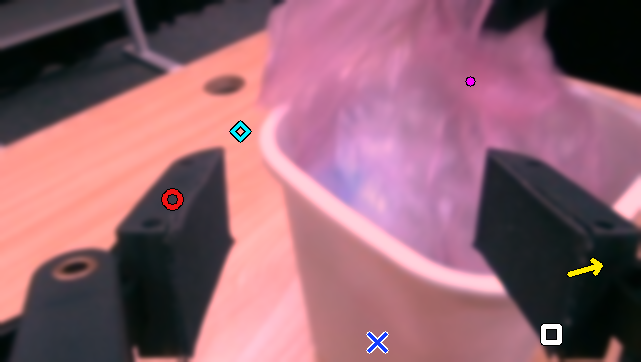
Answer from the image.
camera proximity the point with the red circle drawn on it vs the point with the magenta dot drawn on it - the point with the red circle drawn on it
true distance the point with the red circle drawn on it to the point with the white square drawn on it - 7 cm
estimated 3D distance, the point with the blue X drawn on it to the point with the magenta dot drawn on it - 11 cm
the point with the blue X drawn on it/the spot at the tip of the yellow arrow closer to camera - the spot at the tip of the yellow arrow
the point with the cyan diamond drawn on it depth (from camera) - 46 cm
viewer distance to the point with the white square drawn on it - 8 cm
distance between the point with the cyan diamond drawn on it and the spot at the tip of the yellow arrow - 41 cm
